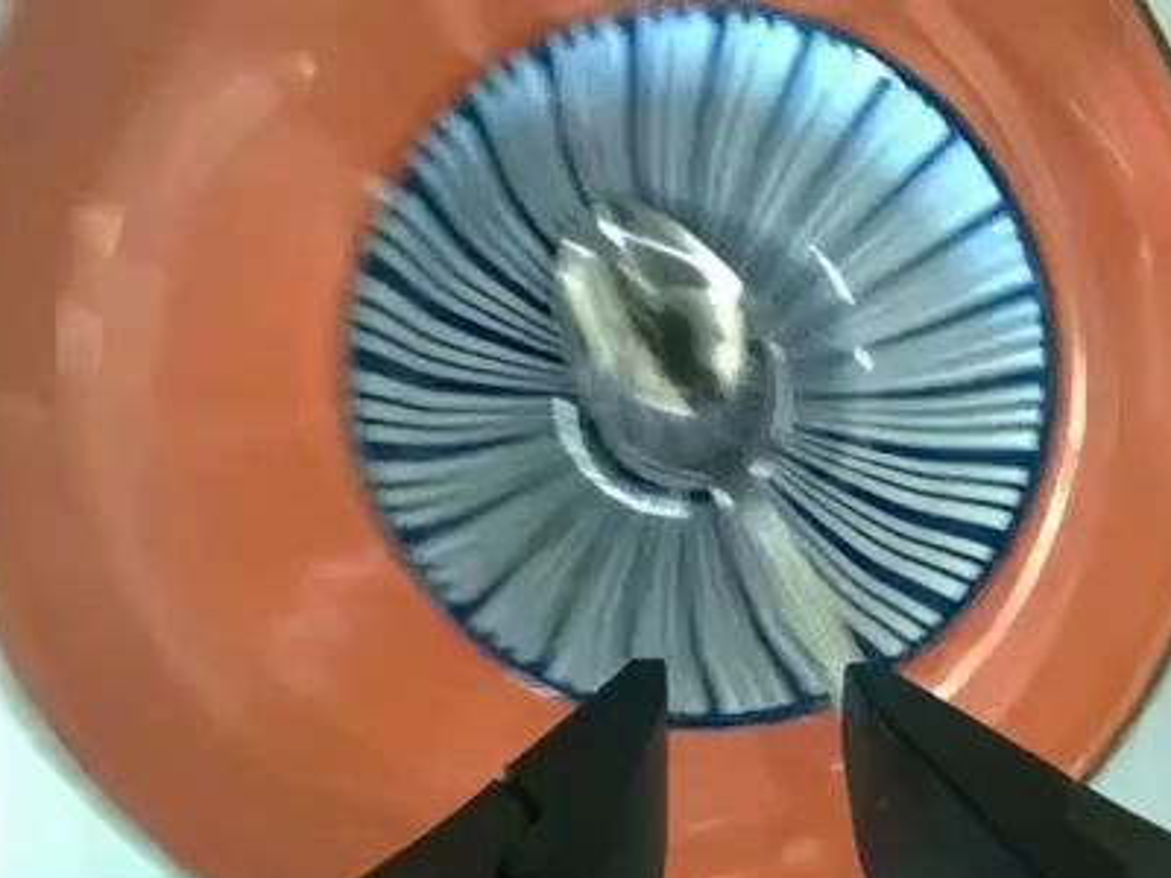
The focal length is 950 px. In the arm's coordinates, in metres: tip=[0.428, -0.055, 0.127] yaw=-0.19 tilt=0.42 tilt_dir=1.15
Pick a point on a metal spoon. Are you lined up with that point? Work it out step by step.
Metal spoon: at (654, 326)
Spot straight below the gripper: (699, 664)
Gap right in the image ≈ -0.005 m
Gap up in the image ≈ 0.069 m
Image right, in the arm's axes = (cos(yaw), sin(yaw)) = (cos(-0.19), sin(-0.19)) = (0.982, -0.189)
Image up, in the arm's axes = (-sin(yaw), cos(yaw)) = (0.189, 0.982)
Move = gap right · image right + gap up · image up = -0.005 · (0.982, -0.189) + 0.069 · (0.189, 0.982) = (0.008, 0.069) m
Target = tip + move = (0.428, -0.055) + (0.008, 0.069) = (0.436, 0.014) m
Distance to move = √(0.008² + 0.069²) = 0.069 m
Lined up (within 0.02 m)? 0.069 ≥ 0.02, so no
